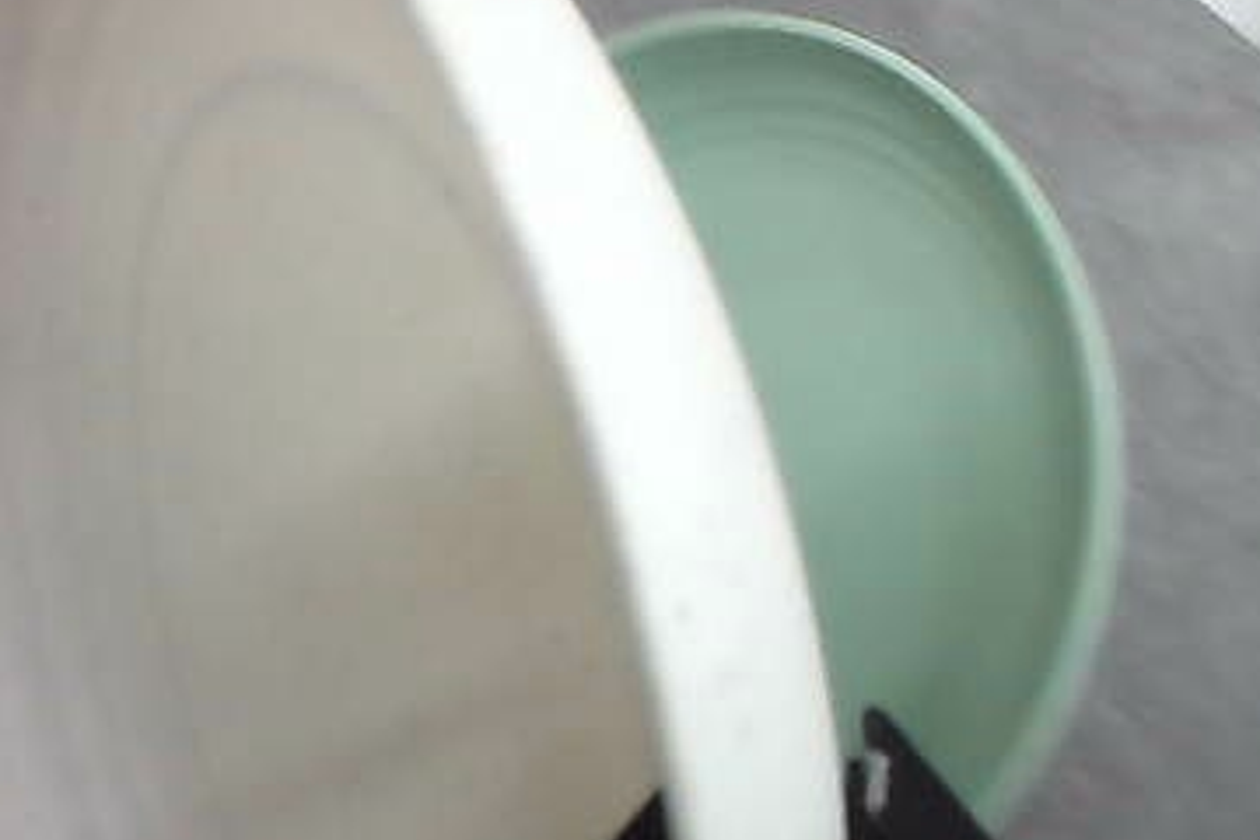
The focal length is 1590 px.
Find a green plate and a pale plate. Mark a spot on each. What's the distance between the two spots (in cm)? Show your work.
Green plate: pixel (904, 285), depth ~ 34.6 cm
Pale plate: pixel (327, 523), depth ~ 18.0 cm
Gap across the image ~ 8.5 cm
Depth gap = 34.6 - 18.0 = 16.6 cm
Total distance = sqrt(gap across the image**2 + depth gap**2) = sqrt(8.5**2 + 16.6**2) = 18.6 cm
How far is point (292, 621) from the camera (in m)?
0.190
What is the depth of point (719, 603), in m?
0.087
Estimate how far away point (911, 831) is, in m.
0.105
